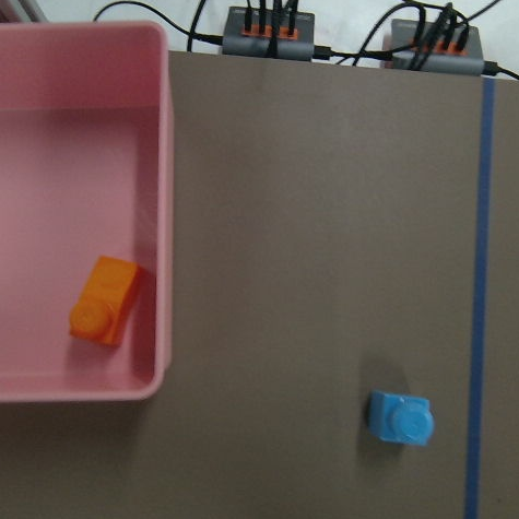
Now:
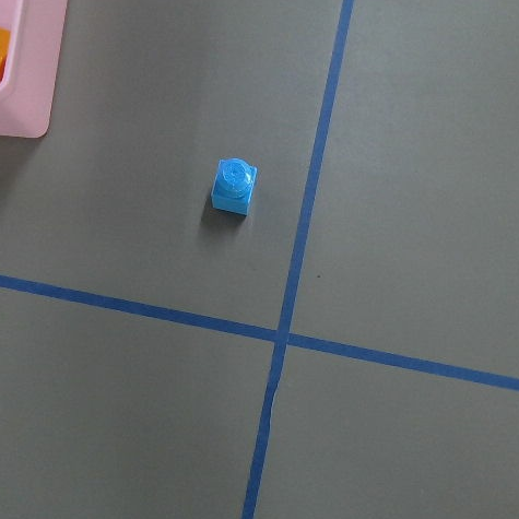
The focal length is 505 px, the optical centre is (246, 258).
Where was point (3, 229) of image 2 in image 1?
[137, 488]
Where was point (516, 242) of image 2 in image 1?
out of view
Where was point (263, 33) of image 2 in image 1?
[393, 215]
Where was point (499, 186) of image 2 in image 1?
out of view
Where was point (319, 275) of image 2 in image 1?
[500, 499]
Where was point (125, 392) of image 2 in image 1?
out of view
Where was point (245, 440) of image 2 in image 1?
out of view
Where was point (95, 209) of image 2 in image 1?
[236, 450]
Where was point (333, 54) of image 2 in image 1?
[474, 230]
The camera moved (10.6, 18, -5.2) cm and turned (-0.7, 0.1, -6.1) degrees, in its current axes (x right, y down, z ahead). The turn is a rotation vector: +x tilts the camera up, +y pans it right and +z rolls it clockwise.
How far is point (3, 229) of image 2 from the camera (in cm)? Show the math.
Match in image 1: (137, 488)
Lens distortion: small
Corrected for the turn = (137, 488) rotated by (0.7, -0.1, 6.1) degrees = (113, 468)
Shift in y = 468 − 229 = 239 px
Pixels from centre = 468 − 258 = 210 px
Depth = (focal length × move down − pixels from centre × move ahead) ÷ shift = (505 × 18 − 210 × (-5.2)) ÷ 239 = (9090 − (-1092)) ÷ 239 = 10182 ÷ 239 = 42.6 cm
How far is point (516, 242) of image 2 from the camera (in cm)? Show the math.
Match in image 1: out of view, so can't triangulate
Estimated depth ≈ 44.0 cm
